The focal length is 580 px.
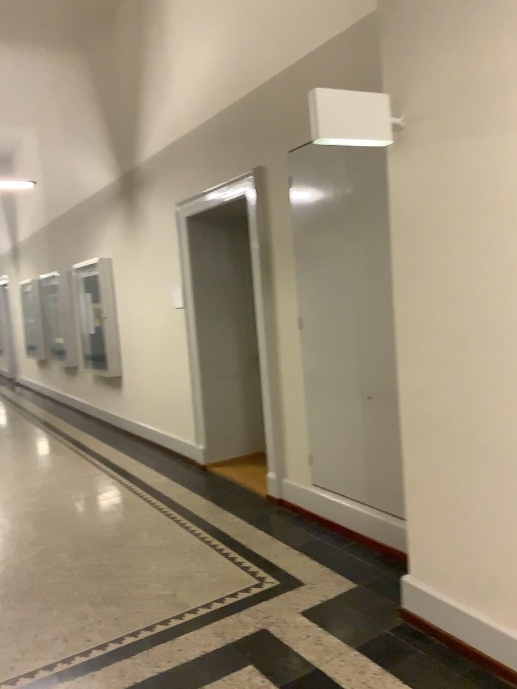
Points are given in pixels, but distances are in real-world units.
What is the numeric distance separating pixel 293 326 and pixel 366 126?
6.48ft

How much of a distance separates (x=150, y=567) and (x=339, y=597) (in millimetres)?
1166

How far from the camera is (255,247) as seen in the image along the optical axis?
4.34 metres

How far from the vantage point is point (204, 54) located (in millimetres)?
4746

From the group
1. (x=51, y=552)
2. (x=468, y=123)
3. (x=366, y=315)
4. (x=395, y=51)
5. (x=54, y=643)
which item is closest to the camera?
(x=468, y=123)

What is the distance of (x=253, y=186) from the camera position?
431 cm

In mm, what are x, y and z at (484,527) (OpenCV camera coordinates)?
(905, 759, 2289)

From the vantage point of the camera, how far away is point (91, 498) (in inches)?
186

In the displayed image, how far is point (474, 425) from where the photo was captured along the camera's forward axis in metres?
2.29

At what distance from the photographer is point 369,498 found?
3.58 meters

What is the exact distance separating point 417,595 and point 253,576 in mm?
966

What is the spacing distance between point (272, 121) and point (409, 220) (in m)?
1.96

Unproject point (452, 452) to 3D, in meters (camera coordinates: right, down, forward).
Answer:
(0.81, 0.48, 2.39)

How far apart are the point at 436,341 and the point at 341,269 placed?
1.23m

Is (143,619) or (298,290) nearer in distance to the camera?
(143,619)

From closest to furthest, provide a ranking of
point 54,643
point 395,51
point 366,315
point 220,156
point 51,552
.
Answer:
point 395,51 → point 54,643 → point 366,315 → point 51,552 → point 220,156

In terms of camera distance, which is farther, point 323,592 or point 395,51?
point 323,592

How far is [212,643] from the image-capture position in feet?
8.63

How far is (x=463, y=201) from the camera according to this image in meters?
2.22

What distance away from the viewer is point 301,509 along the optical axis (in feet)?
13.6

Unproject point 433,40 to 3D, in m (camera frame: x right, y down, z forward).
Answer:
(0.70, -1.17, 2.28)

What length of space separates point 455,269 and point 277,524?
2338 mm

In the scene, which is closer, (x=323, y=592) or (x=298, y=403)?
(x=323, y=592)
